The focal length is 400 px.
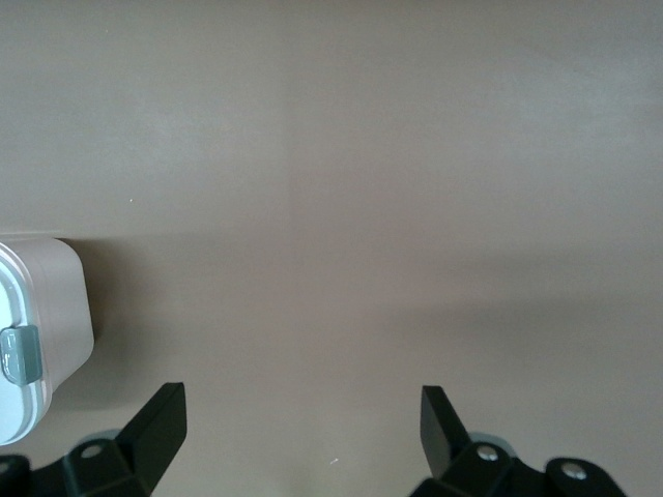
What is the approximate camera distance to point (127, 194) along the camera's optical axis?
556mm

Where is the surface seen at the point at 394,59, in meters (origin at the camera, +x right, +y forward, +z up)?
(0.078, 0.520, 0.249)

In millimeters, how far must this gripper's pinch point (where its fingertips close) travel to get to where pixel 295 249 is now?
409

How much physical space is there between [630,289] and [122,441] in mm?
665

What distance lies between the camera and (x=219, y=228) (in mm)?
562

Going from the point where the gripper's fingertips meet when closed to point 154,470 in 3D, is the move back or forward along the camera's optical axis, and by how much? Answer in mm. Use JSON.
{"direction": "back", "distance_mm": 35}

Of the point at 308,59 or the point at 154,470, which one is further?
the point at 308,59

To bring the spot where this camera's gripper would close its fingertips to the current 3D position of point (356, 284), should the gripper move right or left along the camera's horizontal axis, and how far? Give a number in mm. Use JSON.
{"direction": "right", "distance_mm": 43}

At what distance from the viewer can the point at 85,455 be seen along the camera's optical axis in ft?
0.342

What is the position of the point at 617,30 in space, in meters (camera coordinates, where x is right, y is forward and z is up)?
(0.363, 0.509, 0.282)

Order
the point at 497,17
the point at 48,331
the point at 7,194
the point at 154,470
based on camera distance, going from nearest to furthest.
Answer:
the point at 154,470
the point at 48,331
the point at 497,17
the point at 7,194

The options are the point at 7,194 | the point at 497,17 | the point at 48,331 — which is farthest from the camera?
the point at 7,194

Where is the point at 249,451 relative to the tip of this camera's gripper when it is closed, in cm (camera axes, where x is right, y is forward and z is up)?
(-12.2, 45.9, -25.6)

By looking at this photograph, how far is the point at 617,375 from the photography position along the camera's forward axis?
1.939 ft

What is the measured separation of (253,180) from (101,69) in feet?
0.809

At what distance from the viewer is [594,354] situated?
1.923 ft

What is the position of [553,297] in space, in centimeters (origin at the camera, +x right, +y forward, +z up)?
(31.5, 57.2, -6.8)

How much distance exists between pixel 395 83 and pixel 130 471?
51.9 centimetres

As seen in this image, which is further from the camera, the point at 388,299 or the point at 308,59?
the point at 388,299

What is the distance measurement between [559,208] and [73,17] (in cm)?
69.7

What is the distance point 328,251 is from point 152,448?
1.474ft

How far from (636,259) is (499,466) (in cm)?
60.2

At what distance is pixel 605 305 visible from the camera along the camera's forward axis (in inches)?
22.56

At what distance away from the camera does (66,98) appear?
1.752 feet

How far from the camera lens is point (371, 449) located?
2.031 ft

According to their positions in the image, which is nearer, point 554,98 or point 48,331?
point 48,331

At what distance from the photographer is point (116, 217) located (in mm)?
562
